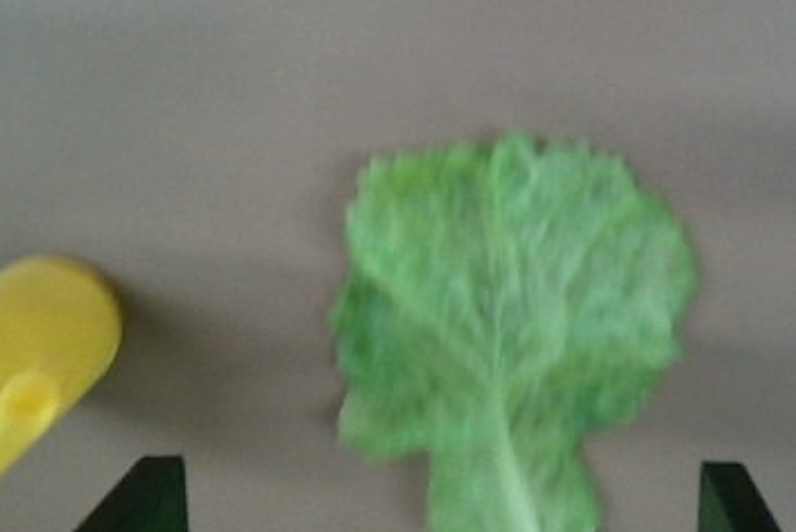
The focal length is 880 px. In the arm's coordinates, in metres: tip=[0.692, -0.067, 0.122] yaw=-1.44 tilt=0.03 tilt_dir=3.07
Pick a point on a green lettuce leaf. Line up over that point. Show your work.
Green lettuce leaf: at (518, 284)
Going straight down, the gripper lands at: (471, 304)
Error right in the image ~ 0.015 m
Error up in the image ~ 0.005 m
Image right, in the arm's axes = (cos(yaw), sin(yaw)) = (cos(-1.44), sin(-1.44)) = (0.130, -0.991)
Image up, in the arm's axes = (-sin(yaw), cos(yaw)) = (0.991, 0.130)
Move = error right * image right + error up * image up = 0.015 * (0.130, -0.991) + 0.005 * (0.991, 0.130) = (0.007, -0.014) m
Target = tip + move = (0.692, -0.067) + (0.007, -0.014) = (0.699, -0.081) m
Distance to move = sqrt(0.007**2 + (-0.014)**2) = 0.016 m
Already lined up (within 0.02 m)? 0.016 < 0.02, so yes
